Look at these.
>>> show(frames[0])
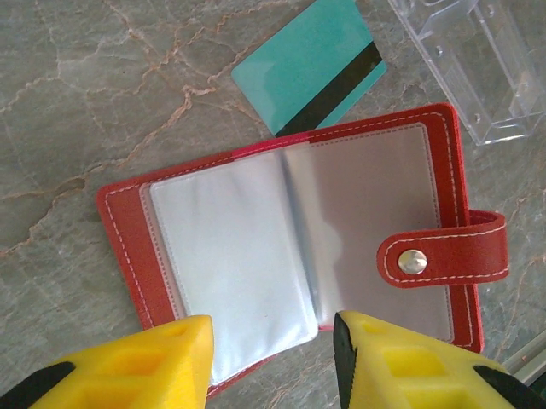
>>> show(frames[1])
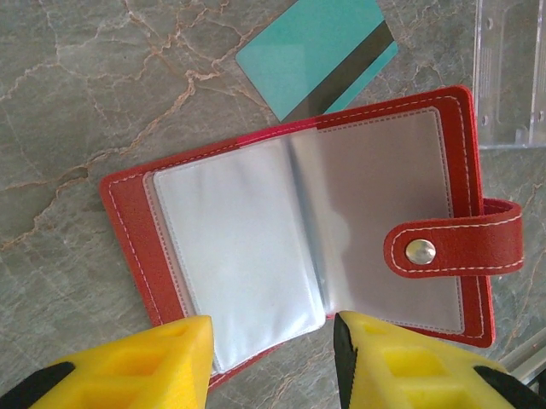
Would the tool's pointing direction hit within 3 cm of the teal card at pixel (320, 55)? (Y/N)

N

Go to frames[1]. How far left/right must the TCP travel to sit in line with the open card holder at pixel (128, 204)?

5.4 cm to the left, roughly.

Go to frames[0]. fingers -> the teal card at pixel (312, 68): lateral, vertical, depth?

The teal card at pixel (312, 68) is 1.9 cm to the right, 6.1 cm up and 11.4 cm forward.

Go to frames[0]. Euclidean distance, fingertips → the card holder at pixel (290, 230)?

About 6.7 cm.

